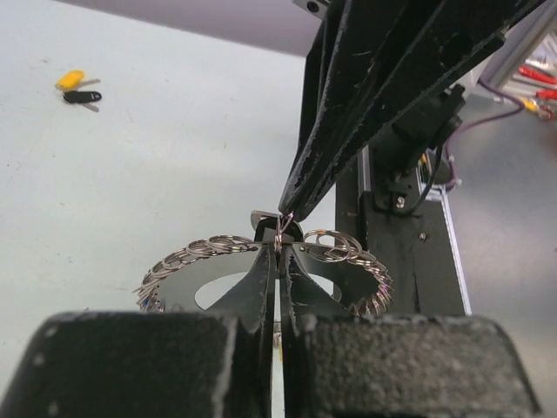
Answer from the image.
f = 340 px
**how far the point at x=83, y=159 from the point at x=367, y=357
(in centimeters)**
48.5

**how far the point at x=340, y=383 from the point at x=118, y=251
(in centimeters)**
38.9

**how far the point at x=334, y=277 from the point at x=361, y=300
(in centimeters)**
4.0

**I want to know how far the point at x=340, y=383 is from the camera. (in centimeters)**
3.1

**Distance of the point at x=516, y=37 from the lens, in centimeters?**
64.9

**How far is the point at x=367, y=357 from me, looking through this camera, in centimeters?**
3.2

